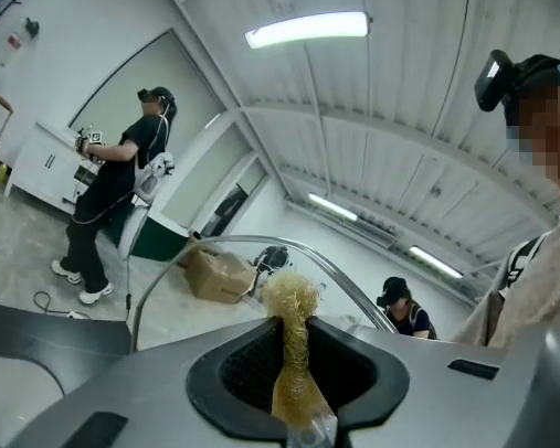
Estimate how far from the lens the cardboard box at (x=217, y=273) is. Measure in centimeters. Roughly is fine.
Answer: 208 cm
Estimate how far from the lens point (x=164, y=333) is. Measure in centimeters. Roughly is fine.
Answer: 111 cm
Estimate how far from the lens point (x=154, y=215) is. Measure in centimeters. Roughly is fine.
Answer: 195 cm
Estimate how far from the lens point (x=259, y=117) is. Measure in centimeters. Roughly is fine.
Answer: 286 cm
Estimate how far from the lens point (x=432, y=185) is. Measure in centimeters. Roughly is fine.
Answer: 174 cm
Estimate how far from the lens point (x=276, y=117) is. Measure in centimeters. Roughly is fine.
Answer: 265 cm
